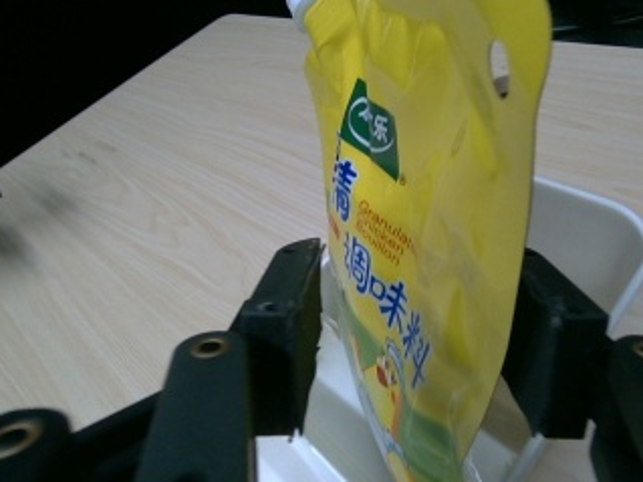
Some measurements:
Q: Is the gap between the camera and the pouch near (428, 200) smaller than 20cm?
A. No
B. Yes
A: B.
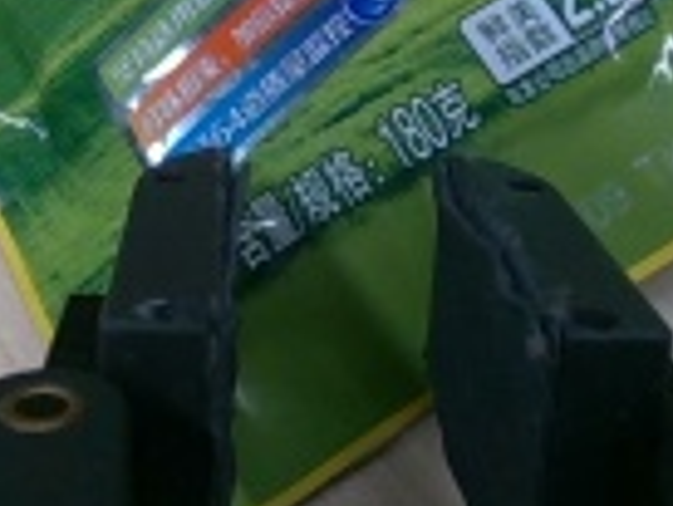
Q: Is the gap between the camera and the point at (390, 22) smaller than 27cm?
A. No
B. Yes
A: B.
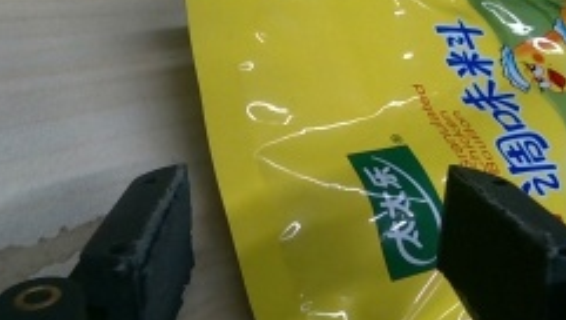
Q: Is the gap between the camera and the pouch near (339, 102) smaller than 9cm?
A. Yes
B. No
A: B.
